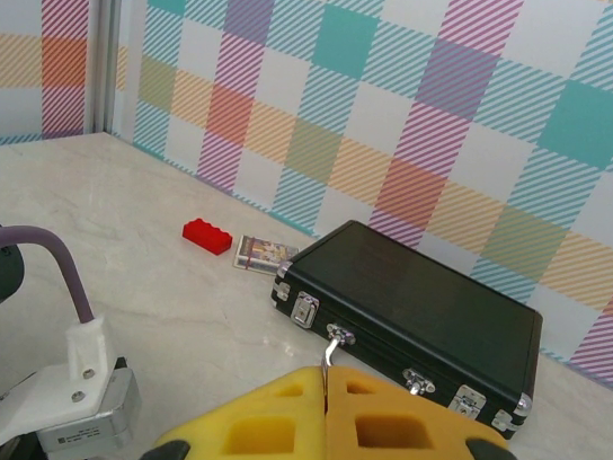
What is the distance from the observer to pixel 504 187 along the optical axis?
0.607 m

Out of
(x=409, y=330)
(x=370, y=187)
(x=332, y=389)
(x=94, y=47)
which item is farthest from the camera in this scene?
(x=94, y=47)

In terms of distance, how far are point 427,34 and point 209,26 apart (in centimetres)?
37.8

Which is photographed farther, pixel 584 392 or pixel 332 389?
pixel 584 392

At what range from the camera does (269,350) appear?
0.482 meters

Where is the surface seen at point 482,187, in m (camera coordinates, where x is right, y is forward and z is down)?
(0.250, 0.620, -0.060)

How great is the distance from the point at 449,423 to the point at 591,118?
1.966ft

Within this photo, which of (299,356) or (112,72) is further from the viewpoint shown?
(112,72)

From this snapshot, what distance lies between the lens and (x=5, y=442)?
0.221 meters

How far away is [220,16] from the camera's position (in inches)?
29.18

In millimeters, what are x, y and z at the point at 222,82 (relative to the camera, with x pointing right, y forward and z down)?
(-147, 777, -258)

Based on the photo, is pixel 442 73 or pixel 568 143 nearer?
pixel 568 143

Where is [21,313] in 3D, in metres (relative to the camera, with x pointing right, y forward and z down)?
(-0.279, 0.438, 0.082)

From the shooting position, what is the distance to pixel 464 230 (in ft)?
2.131

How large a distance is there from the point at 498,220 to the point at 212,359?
432 millimetres

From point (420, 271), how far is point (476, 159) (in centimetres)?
17.9

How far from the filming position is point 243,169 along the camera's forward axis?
31.79 inches

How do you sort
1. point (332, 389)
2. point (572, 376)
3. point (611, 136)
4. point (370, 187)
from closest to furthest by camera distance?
point (332, 389), point (611, 136), point (572, 376), point (370, 187)

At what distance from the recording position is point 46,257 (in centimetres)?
51.9

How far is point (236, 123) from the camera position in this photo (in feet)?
2.585

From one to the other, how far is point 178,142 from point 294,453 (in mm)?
862

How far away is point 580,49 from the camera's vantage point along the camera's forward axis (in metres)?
0.520
